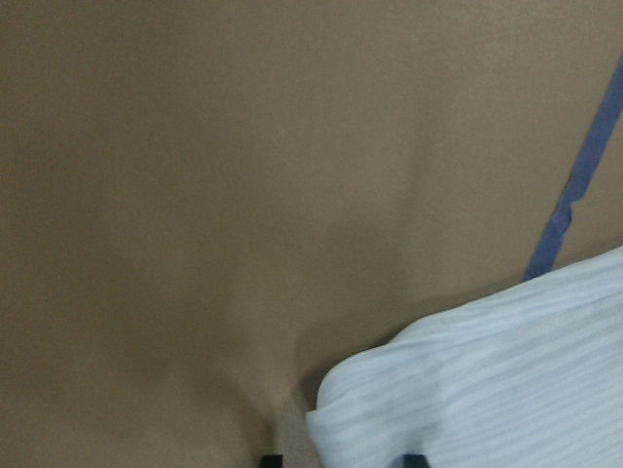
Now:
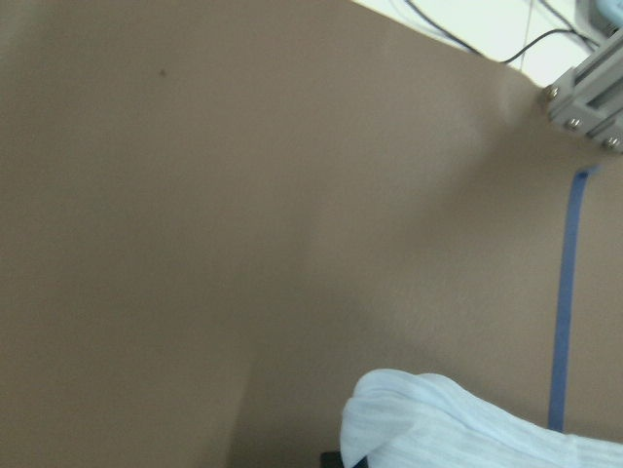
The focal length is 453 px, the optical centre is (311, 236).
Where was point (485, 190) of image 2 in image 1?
out of view
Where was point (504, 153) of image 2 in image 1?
out of view
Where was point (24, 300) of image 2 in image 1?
out of view
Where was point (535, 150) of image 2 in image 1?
out of view
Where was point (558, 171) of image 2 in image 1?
out of view
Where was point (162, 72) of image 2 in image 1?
out of view
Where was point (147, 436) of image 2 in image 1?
out of view
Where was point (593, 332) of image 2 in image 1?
out of view
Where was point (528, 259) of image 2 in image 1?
out of view
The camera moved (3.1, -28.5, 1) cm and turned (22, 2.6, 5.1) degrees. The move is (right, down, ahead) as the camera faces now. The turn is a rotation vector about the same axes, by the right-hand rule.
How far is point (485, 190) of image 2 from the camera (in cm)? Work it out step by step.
Match in image 1: out of view, so can't triangulate
Estimated depth ≈ 28.5 cm
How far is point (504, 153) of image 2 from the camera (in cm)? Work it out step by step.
Match in image 1: out of view, so can't triangulate
Estimated depth ≈ 29.7 cm
